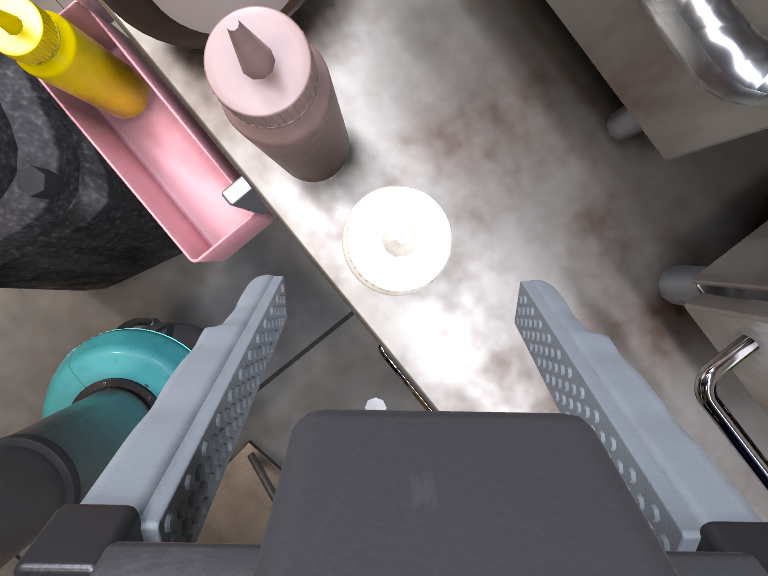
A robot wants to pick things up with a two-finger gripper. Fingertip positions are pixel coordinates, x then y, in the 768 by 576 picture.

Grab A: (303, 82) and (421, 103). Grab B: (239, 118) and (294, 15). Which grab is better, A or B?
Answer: B

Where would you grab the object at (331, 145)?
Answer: [[216, 116], [302, 10]]

